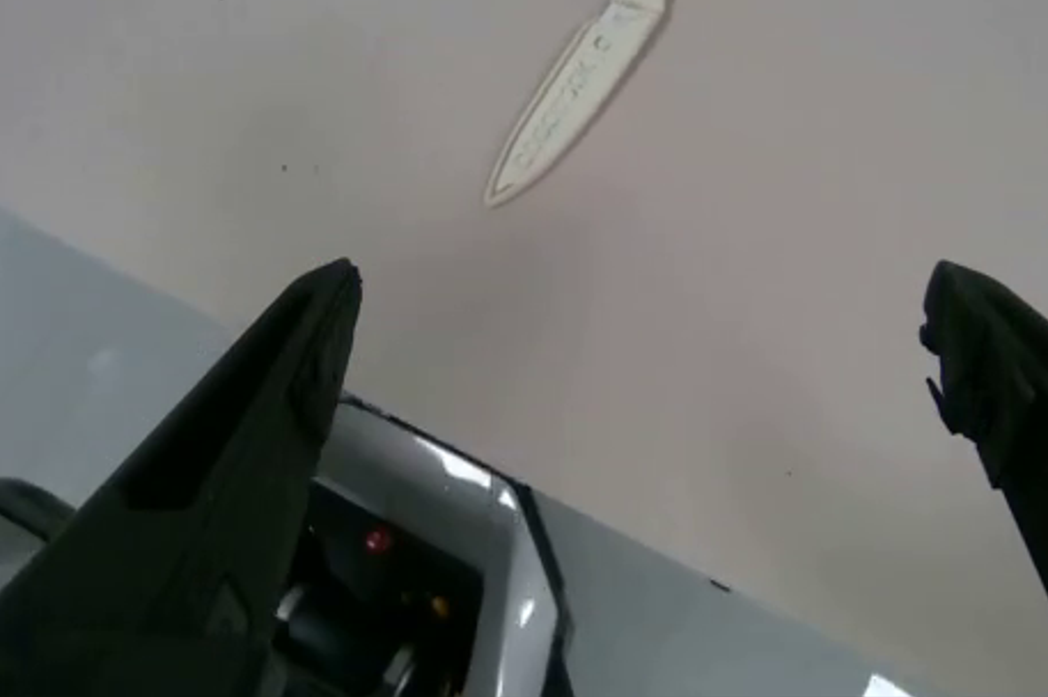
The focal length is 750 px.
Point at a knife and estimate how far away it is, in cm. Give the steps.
Position in the image: (599, 60)
Edge pixels: (587, 22), (638, 60)
Size in pixels = √((638 − 587)² + (60 − 22)²) = 64 px
Actual size ≈ 2.8 cm
Distance = focal length × actual size ÷ size in pixels = 750 × 2.8 ÷ 64 = 32.8 cm
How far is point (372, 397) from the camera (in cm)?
30.6
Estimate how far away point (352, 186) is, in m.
0.325
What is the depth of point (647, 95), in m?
0.319
